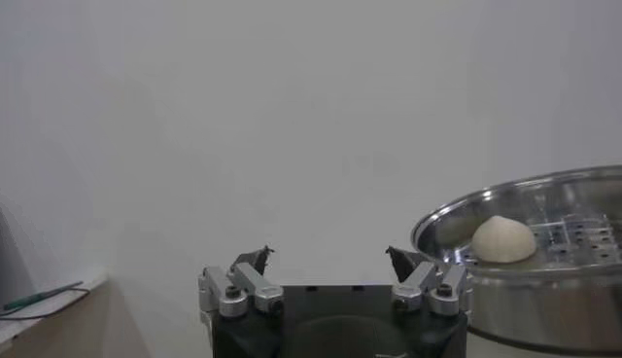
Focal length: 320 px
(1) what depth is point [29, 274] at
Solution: approx. 69.8 cm
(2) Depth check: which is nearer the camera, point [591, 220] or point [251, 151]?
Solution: point [591, 220]
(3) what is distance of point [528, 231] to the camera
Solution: approx. 42.1 cm
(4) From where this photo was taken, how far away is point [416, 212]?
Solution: approx. 68.6 cm
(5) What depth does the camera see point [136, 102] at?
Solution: approx. 65.5 cm
